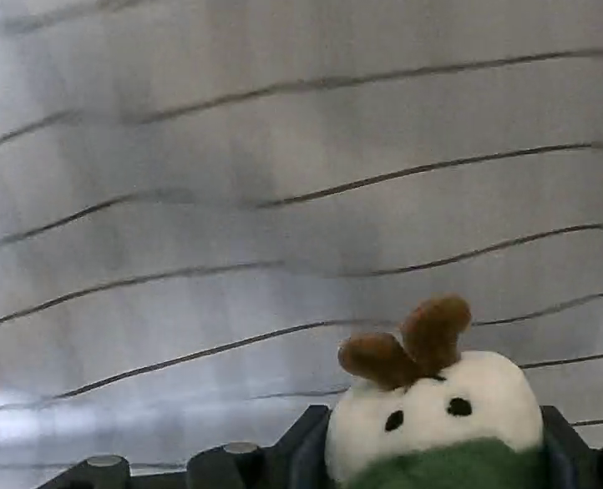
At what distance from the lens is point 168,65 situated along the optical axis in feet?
0.737

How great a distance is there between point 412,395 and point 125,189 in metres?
0.174

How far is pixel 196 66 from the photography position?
0.743ft

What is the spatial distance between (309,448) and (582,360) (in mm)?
236

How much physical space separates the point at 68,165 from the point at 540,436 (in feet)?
0.675

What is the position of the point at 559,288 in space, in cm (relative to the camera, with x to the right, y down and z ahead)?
(12.9, 2.2, 29.5)

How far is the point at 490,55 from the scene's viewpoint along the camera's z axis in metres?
0.228

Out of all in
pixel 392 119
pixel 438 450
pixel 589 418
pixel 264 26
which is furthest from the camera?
pixel 589 418

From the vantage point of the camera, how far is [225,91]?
0.763 feet

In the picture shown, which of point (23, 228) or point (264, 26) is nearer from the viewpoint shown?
point (264, 26)

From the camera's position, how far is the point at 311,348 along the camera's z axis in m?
0.311

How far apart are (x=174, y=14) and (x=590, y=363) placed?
261mm

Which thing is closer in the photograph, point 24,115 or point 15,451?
point 24,115

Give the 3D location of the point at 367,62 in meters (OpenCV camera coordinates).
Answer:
(0.023, -0.070, 0.230)

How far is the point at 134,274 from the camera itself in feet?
0.918

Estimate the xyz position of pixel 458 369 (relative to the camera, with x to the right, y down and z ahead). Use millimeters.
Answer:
(32, 26, 123)

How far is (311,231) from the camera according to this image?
0.893 feet

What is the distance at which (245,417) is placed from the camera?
303mm

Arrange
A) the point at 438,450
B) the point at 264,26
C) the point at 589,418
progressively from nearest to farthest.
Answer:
the point at 438,450, the point at 264,26, the point at 589,418

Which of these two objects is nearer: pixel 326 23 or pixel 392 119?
pixel 326 23

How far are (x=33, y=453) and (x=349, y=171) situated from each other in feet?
0.705

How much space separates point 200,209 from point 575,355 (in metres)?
0.209

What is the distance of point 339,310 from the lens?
0.302 m
